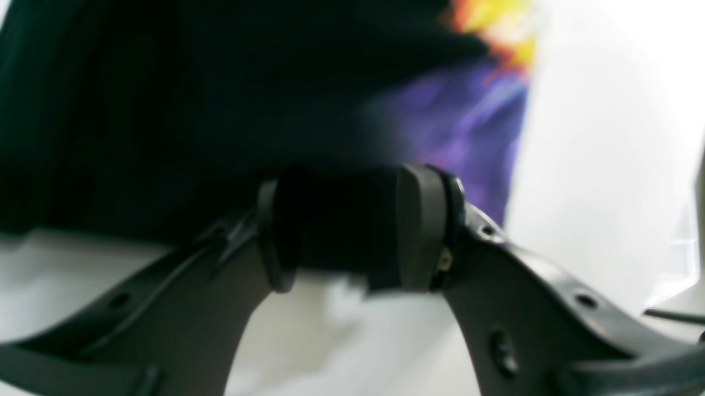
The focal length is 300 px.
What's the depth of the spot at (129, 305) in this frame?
55 mm or so.
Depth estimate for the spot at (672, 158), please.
That's 200 mm.
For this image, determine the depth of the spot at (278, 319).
It's 137 mm away.
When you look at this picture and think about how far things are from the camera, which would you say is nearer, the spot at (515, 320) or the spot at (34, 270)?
The spot at (515, 320) is in front.
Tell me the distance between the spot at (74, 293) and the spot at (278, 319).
82 mm or so.
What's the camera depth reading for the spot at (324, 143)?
I'd say 121 mm.
